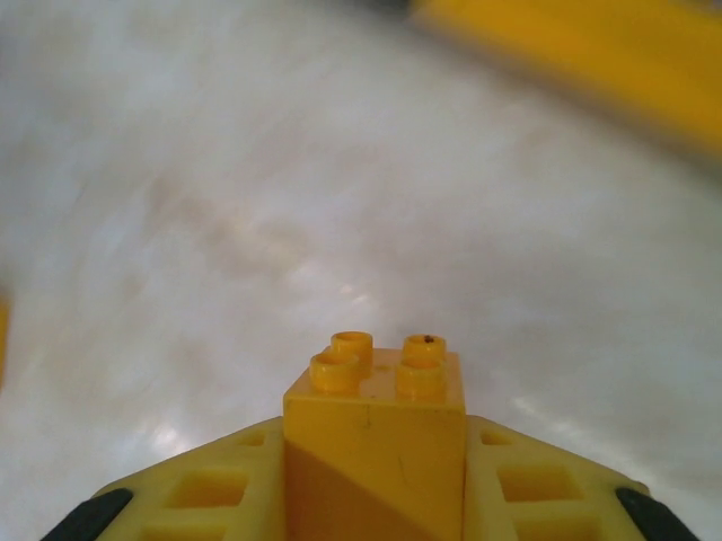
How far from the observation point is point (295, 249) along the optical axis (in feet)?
0.567

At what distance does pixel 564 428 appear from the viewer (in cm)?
15.1

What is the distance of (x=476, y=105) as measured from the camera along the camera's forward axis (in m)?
0.166

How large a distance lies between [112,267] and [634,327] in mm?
202

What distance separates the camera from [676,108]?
0.125m

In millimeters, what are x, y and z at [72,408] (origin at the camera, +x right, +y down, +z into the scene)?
(-120, 55, 182)

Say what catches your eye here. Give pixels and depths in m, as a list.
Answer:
- yellow brick [375, 433]: 0.075 m

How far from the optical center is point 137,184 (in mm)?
187

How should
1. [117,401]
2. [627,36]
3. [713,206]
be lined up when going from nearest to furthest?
[627,36] < [713,206] < [117,401]

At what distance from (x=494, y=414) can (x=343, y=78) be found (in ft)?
0.458

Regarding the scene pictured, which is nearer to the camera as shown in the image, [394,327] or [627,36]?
[627,36]

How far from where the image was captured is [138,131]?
18.9 cm

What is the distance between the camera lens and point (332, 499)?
3.07 inches

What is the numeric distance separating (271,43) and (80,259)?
12.2 centimetres

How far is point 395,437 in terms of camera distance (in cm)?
7.5

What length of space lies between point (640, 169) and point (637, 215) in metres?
0.017

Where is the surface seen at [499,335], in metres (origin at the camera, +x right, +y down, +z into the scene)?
(0.049, 0.021, 0.158)

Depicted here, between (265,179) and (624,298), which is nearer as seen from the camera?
(624,298)
